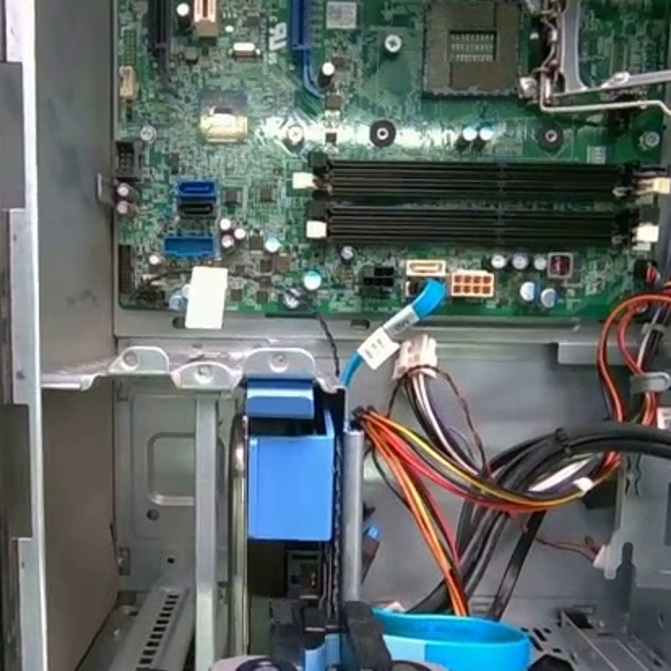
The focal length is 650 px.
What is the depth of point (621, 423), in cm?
24.6
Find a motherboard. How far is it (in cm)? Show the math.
Location: (343, 145)
Endpoints: (116, 151), (660, 151)
Size in the image = 660 - 116 = 544 px
True size ≈ 24.5 cm
Distance = focal length * true size / size in the image = 650 * 24.5 / 544 = 29.3 cm
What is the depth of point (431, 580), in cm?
32.0
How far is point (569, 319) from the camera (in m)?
0.298
